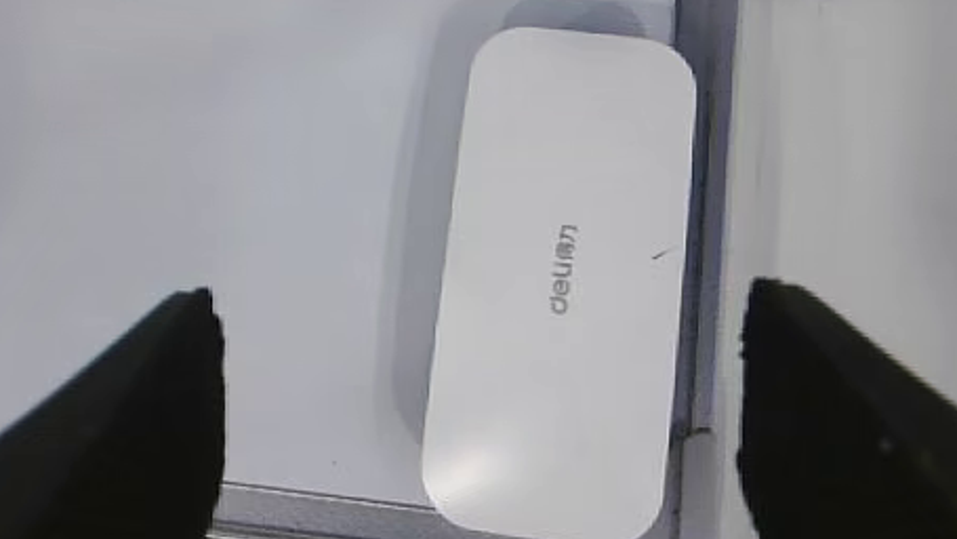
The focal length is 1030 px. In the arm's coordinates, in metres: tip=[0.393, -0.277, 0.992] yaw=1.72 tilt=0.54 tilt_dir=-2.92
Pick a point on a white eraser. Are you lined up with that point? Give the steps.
White eraser: at (560, 281)
Going straight down, the gripper lands at: (491, 300)
Error right in the image: about 0.018 m
Error up in the image: about 0.004 m
Image right, in the arm's axes = (cos(yaw), sin(yaw)) = (cos(1.72), sin(1.72)) = (-0.149, 0.989)
Image up, in the arm's axes = (-sin(yaw), cos(yaw)) = (-0.989, -0.149)
Move = error right * image right + error up * image up = 0.018 * (-0.149, 0.989) + 0.004 * (-0.989, -0.149) = (-0.007, 0.017) m
New position = tip + move = (0.393, -0.277) + (-0.007, 0.017) = (0.386, -0.260) m
Length of the move = sqrt((-0.007)^2 + 0.017^2) = 0.018 m
Lined up (within 0.02 m)? 0.018 < 0.02, so yes
